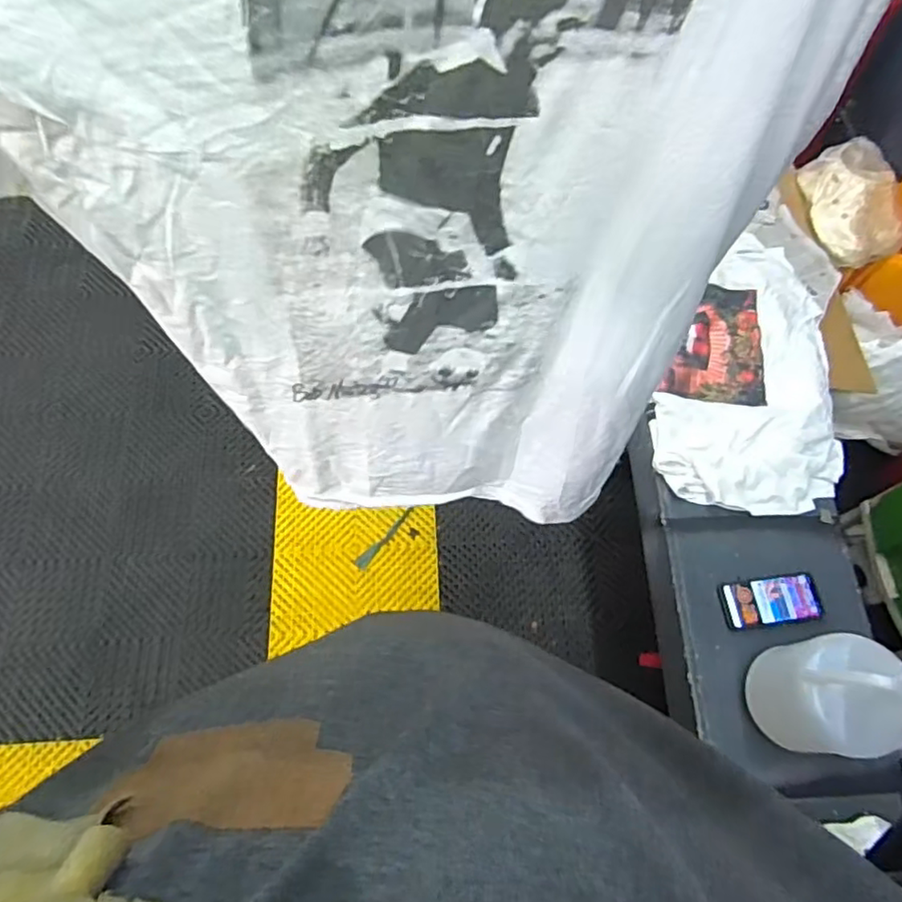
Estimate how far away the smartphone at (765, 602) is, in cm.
105.9
